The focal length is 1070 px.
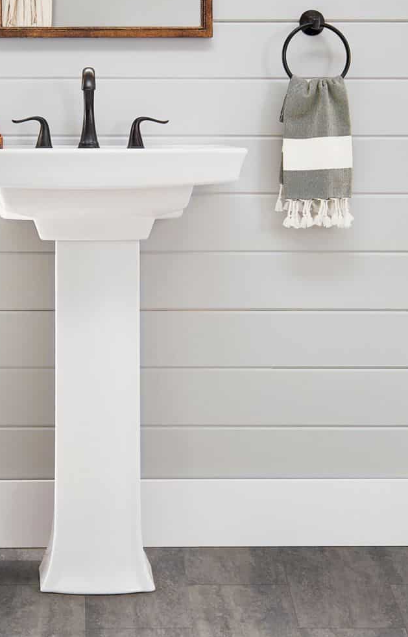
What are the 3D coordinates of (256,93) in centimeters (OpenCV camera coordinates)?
(14, -58, 273)

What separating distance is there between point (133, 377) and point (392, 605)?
2.56 ft

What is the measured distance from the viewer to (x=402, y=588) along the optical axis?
2.56 metres

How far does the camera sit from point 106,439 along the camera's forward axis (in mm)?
2457

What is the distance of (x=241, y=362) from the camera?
9.21 ft

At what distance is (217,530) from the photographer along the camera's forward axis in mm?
2825

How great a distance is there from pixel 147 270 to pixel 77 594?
822mm

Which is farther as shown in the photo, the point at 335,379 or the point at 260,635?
the point at 335,379

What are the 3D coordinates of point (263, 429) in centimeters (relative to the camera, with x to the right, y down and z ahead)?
(16, 29, 283)

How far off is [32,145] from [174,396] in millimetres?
745

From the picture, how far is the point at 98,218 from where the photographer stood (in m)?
2.33

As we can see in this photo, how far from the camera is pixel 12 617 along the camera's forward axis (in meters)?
2.39

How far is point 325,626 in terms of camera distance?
92.7 inches

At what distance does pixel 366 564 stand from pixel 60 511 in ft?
2.57

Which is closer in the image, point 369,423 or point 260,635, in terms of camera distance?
point 260,635

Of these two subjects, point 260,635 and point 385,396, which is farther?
point 385,396

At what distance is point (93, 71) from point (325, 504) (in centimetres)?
127

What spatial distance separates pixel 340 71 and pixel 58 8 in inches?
29.0

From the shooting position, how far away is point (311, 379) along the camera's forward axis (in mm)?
2817

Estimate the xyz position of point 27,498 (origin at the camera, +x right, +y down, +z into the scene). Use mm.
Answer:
(-460, 468, 2809)

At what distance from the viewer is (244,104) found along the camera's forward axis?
2.74 metres
